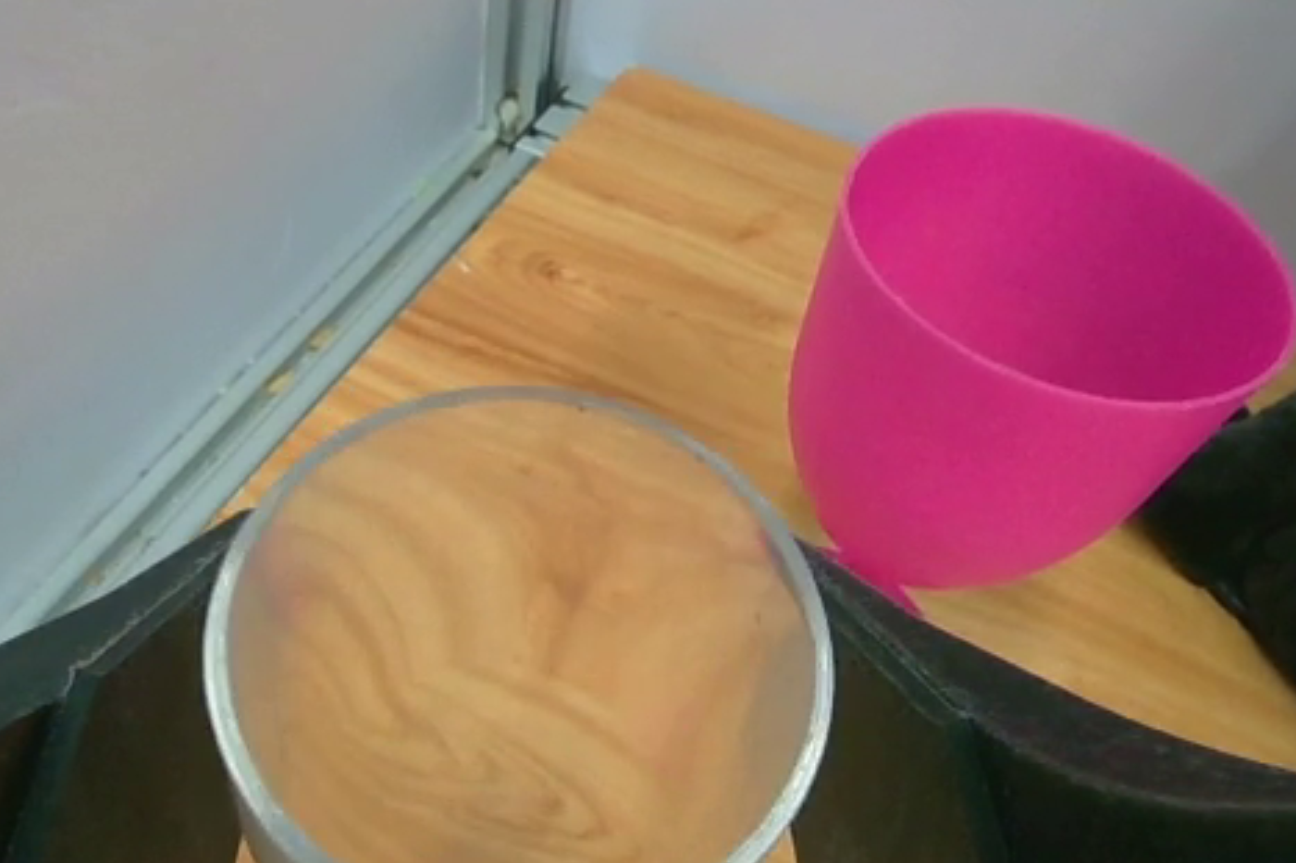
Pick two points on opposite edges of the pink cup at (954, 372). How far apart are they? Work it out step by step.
Real span ≈ 10.0 cm
Endpoints: (817, 505), (1170, 164)
Apparent span = √((1170 − 817)² + (505 − 164)²) = 491 px
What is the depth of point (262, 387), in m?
0.443
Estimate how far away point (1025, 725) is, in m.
0.083
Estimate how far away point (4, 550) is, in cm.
35.3
